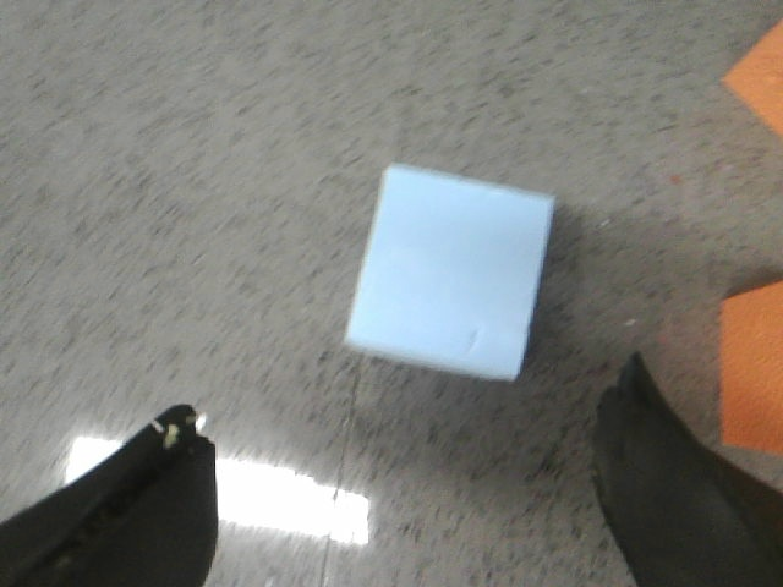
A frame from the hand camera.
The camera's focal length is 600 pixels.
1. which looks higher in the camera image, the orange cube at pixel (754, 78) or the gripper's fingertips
the orange cube at pixel (754, 78)
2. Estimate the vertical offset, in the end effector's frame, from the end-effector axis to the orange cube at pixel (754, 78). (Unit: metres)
up: 0.060 meters
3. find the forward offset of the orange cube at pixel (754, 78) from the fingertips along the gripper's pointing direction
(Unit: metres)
0.178 meters
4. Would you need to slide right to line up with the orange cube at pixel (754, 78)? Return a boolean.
true
